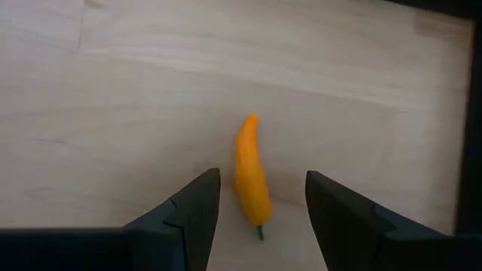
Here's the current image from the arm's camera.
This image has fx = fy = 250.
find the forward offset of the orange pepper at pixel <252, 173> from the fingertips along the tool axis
0.8cm

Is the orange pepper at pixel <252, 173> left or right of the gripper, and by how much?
left by 0.6cm

